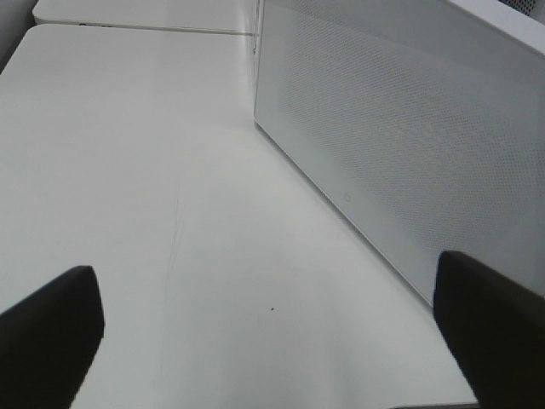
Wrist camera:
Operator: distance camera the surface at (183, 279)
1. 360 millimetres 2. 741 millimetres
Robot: 1
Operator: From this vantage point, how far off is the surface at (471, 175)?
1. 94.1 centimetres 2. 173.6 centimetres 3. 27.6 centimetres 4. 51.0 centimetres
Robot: 3
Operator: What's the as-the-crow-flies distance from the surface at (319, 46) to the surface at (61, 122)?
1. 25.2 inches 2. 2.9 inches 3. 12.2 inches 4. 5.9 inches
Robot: 3
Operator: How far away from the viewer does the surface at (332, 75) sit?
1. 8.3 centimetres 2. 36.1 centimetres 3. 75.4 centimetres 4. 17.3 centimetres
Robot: 2
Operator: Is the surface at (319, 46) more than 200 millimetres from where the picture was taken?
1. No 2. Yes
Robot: 2
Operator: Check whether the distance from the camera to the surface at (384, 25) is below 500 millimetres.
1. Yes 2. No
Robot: 1
